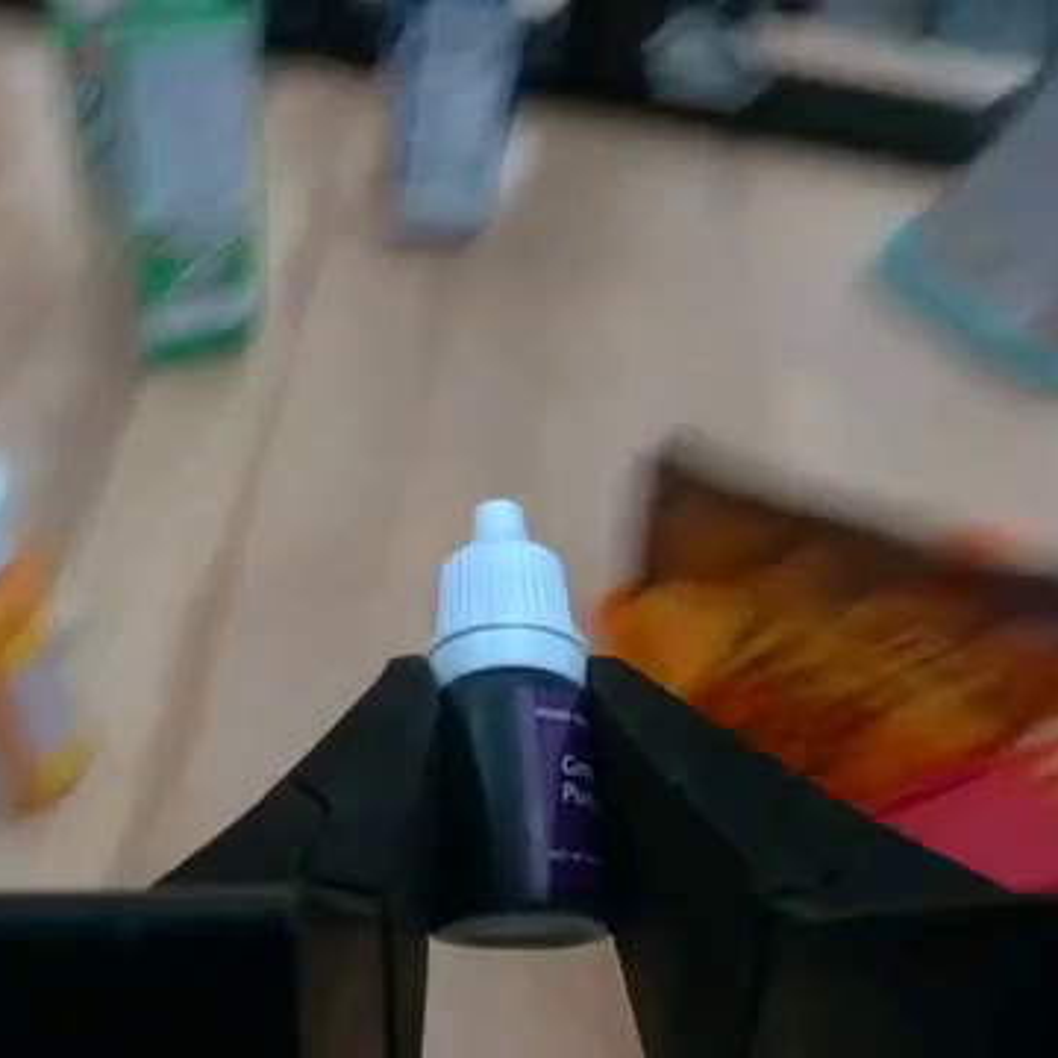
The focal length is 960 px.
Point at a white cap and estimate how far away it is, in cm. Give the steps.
Pixel: (489, 589)
Endpoints: (439, 592), (568, 592)
Span in the image = 568 - 439 = 129 px
Physical span ≈ 1.5 cm
Depth = focal length × physical span / span in the image = 960 × 1.5 / 129 = 11.2 cm
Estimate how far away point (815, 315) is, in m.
0.416
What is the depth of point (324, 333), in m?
0.365
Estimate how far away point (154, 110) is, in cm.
26.9
